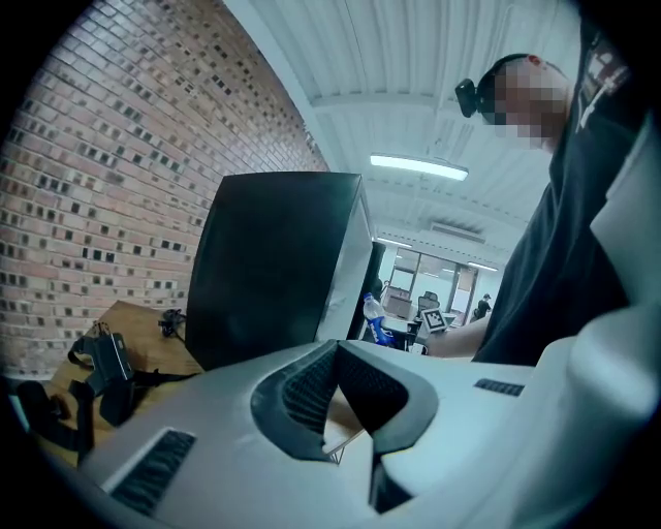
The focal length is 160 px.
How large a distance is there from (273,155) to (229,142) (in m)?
0.453

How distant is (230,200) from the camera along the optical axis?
307 mm

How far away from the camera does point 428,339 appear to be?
0.360 m

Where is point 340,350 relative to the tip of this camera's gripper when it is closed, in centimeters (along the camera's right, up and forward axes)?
(-0.2, -0.6, -1.4)

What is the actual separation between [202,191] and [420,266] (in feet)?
13.490

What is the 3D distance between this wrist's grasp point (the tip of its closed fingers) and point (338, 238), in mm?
137

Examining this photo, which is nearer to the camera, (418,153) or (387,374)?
(387,374)

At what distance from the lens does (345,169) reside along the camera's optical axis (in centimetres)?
247.4

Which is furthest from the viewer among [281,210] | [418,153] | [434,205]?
[434,205]

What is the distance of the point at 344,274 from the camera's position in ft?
2.014

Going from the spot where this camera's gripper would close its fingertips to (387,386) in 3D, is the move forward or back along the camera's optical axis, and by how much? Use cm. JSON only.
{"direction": "back", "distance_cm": 4.9}

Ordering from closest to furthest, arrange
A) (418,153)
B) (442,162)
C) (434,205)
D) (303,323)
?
1. (303,323)
2. (442,162)
3. (418,153)
4. (434,205)

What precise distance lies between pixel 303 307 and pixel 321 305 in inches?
1.14

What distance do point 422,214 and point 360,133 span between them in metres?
2.149

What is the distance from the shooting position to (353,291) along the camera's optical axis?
1.948ft

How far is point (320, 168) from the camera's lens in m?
2.007

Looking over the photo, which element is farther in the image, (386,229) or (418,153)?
(386,229)

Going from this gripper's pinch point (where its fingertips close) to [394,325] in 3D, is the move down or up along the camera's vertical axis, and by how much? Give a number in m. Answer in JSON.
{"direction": "down", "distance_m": 0.131}

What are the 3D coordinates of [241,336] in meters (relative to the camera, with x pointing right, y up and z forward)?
(-0.167, -0.139, 0.248)

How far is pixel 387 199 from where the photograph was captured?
9.707ft

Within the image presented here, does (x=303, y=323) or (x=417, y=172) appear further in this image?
(x=417, y=172)

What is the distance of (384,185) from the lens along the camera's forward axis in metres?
2.558

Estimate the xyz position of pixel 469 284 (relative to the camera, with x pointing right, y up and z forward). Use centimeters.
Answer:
(352.2, -59.6, 320.1)

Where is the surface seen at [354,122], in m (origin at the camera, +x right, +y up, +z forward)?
(0.280, 1.690, 1.508)

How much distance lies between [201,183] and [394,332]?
4.209ft

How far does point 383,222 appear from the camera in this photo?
3.644 meters

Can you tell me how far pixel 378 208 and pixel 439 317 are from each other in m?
3.382
